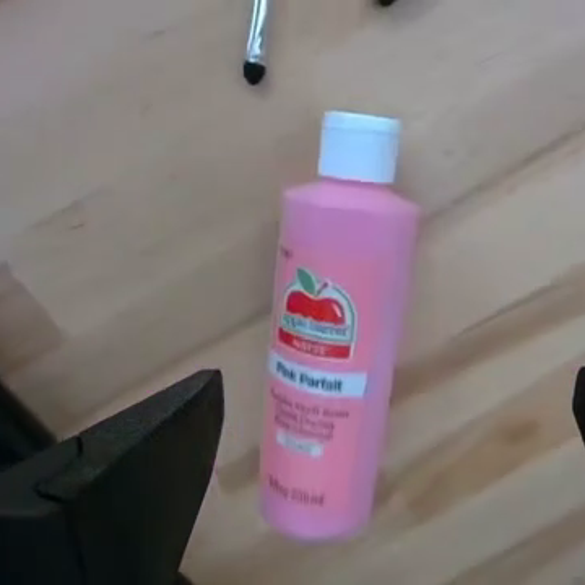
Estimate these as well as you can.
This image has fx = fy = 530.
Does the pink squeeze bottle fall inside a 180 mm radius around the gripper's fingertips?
Yes.
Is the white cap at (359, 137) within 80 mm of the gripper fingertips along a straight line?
No.
